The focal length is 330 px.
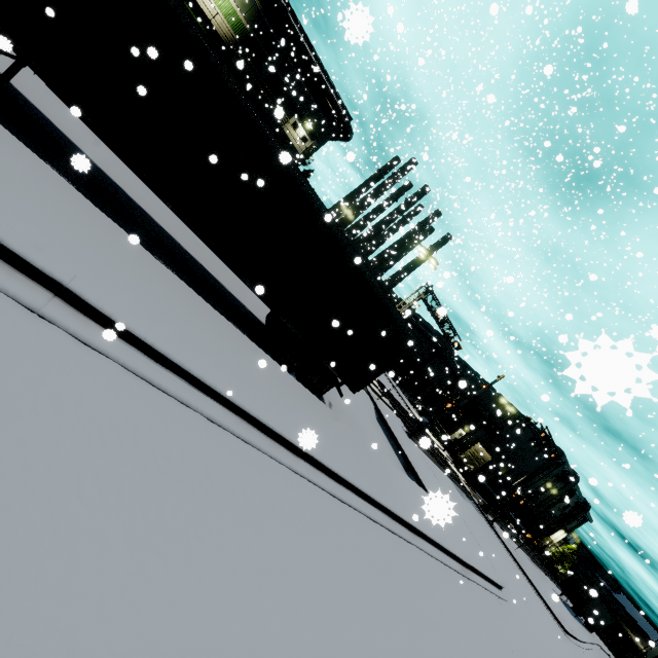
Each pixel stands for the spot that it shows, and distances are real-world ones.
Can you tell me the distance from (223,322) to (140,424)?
3.89 metres

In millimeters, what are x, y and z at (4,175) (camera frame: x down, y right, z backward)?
(-2064, -4356, -4418)

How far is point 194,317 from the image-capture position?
21.0 ft

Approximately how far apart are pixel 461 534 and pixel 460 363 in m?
43.4

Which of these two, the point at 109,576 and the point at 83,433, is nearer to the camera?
the point at 109,576

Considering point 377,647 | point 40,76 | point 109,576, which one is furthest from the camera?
point 40,76

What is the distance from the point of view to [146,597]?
271 centimetres

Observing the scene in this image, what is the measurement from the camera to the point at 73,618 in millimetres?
2240

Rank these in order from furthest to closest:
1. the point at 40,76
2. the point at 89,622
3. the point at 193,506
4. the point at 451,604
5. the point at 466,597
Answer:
the point at 466,597 > the point at 451,604 > the point at 40,76 > the point at 193,506 > the point at 89,622

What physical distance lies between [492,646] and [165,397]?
11.3 meters

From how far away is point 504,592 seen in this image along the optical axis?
14961 mm

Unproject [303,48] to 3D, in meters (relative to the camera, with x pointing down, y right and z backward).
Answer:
(-25.88, -2.33, -30.39)

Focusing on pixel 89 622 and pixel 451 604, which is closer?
pixel 89 622

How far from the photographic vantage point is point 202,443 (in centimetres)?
454

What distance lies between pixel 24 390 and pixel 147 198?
31.0 ft

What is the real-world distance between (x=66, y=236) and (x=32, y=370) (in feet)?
7.79

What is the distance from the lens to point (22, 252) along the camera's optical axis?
3695mm

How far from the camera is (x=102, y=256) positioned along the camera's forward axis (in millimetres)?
5090

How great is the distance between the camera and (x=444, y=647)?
6594mm

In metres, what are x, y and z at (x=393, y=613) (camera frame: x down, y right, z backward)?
(5.01, 1.13, -5.80)

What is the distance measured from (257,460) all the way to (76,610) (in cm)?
321

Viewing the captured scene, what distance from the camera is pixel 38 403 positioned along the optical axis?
302cm

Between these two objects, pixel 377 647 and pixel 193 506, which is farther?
pixel 377 647
